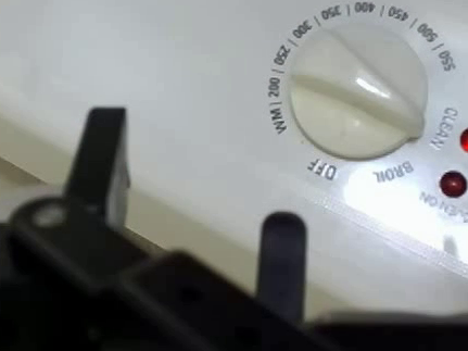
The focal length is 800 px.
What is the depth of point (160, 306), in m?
0.090
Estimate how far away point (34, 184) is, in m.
0.529
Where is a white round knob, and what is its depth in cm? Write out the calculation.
Position in the image: (358, 80)
Edge pixels: (289, 91), (426, 91)
Span in the image = 426 − 289 = 137 px
True span ≈ 5.0 cm
Depth = focal length × true span / span in the image = 800 × 5.0 / 137 = 29.2 cm
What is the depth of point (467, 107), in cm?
29.3
